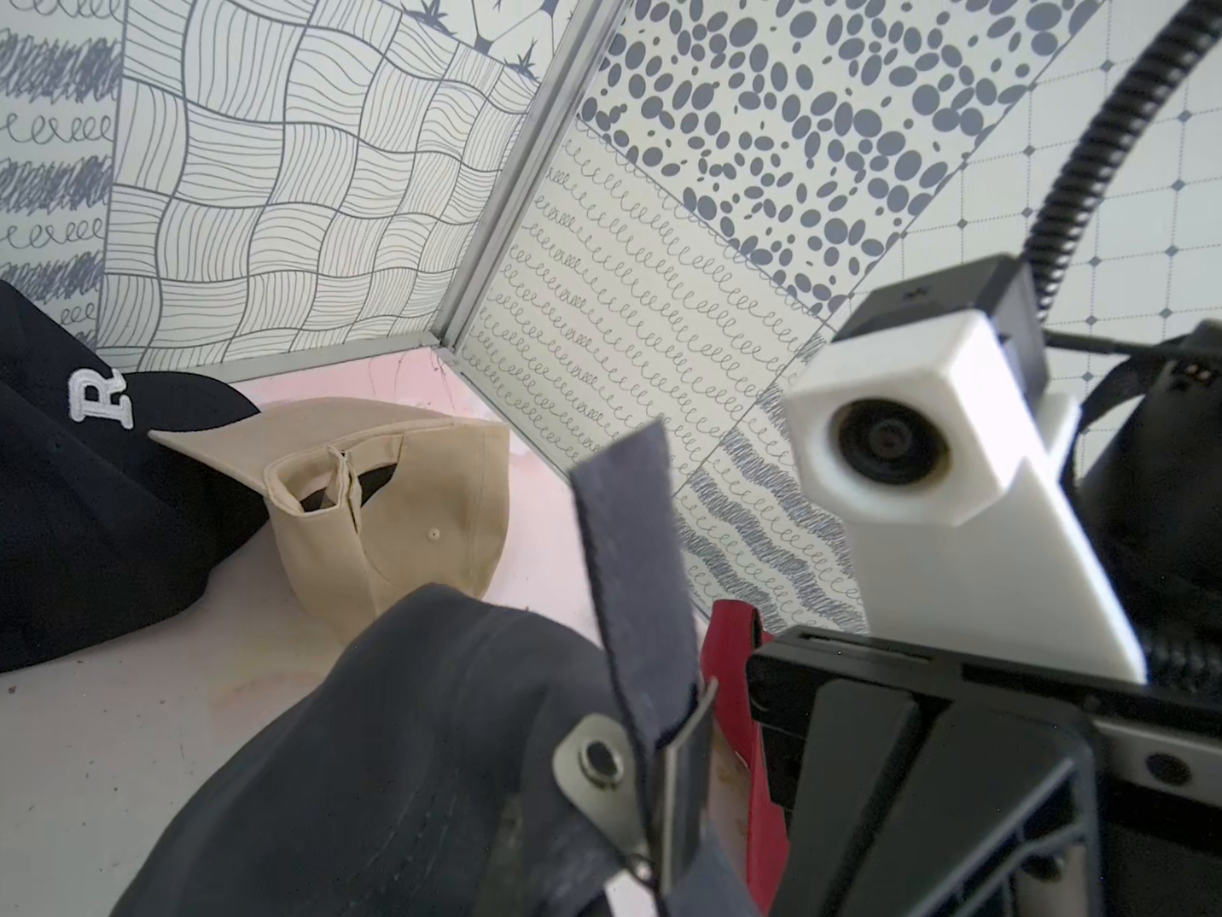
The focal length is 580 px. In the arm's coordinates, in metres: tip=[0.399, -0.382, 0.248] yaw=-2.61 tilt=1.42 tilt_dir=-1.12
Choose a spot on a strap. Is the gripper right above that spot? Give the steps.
Strap: at (626, 549)
Spot straight below the gripper: (540, 823)
Offset right in the image ≈ -0.017 m, ignoring height (the point only appears right of the landing spot because of the viewpoint)
Offset up in the image ≈ 0.003 m
Image right, in the arm's axes = (cos(yaw), sin(yaw)) = (cos(-2.61), sin(-2.61)) = (-0.862, -0.507)
Image up, in the arm's axes = (-sin(yaw), cos(yaw)) = (0.507, -0.862)
Move = offset right · image right + offset up · image up = -0.017 · (-0.862, -0.507) + 0.003 · (0.507, -0.862) = (0.016, 0.006) m
Goal = tip + move = (0.399, -0.382) + (0.016, 0.006) = (0.415, -0.376) m
Distance to move = √(0.016² + 0.006²) = 0.017 m
Lined up (within 0.02 m)? 0.017 < 0.02, so yes
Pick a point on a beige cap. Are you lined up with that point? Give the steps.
Beige cap: at (387, 506)
Spot straight below the gripper: (540, 823)
Offset right in the image ≈ -0.025 m
Offset up in the image ≈ 0.272 m
Image right, in the arm's axes = (cos(yaw), sin(yaw)) = (cos(-2.61), sin(-2.61)) = (-0.862, -0.507)
Image up, in the arm's axes = (-sin(yaw), cos(yaw)) = (0.507, -0.862)
Move = offset right · image right + offset up · image up = -0.025 · (-0.862, -0.507) + 0.272 · (0.507, -0.862) = (0.159, -0.222) m
Goal = tip + move = (0.399, -0.382) + (0.159, -0.222) = (0.558, -0.604) m
Distance to move = √(0.159² + (-0.222)²) = 0.273 m
Lined up (within 0.02 m)? 0.273 ≥ 0.02, so no
